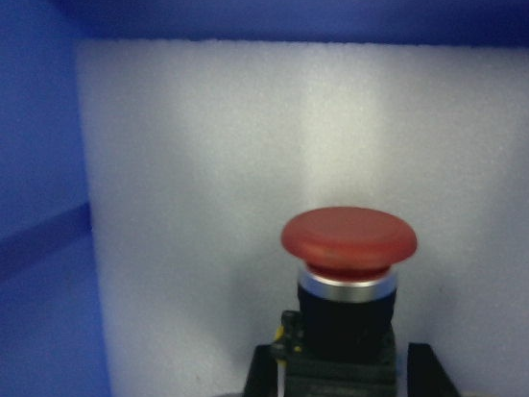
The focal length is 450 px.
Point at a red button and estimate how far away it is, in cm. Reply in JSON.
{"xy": [344, 242], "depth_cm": 11.9}
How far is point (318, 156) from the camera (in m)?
0.15
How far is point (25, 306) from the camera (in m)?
0.12
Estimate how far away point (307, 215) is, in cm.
13.9
